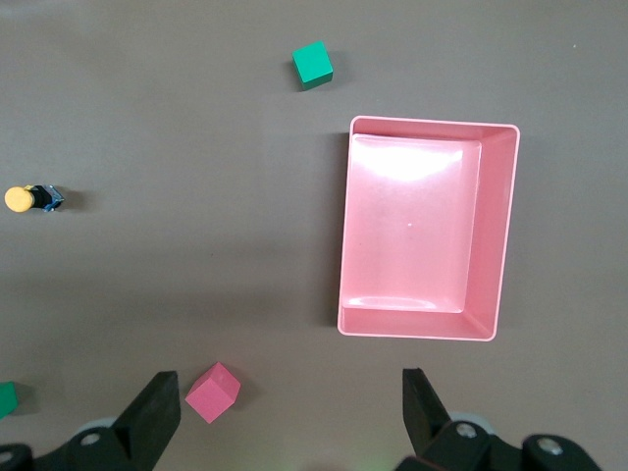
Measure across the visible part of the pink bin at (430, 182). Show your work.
Physical size ≈ 25.0 cm
Edges: (345, 224), (506, 235)
Size in the image = √((506 - 345)² + (235 - 224)²) = 161 px
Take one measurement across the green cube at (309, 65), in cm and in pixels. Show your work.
Physical size ≈ 5.1 cm
Edges: (296, 71), (329, 59)
Size in the image = √((329 - 296)² + (71 - 59)²) = 35 px
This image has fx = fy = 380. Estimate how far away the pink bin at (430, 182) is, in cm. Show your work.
Depth = focal length · physical size / size in the image = 380 · 25.0 / 161 = 59.0 cm
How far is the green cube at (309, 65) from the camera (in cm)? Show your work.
Depth = focal length · physical size / size in the image = 380 · 5.1 / 35 = 55.4 cm
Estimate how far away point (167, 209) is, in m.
0.644
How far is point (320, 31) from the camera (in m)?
0.605
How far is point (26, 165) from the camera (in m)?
0.633
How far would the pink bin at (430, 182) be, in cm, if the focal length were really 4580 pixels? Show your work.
Depth = focal length · physical size / size in the image = 4580 · 25.0 / 161 = 711.2 cm
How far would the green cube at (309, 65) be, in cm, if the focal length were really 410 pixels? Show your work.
Depth = focal length · physical size / size in the image = 410 · 5.1 / 35 = 59.7 cm
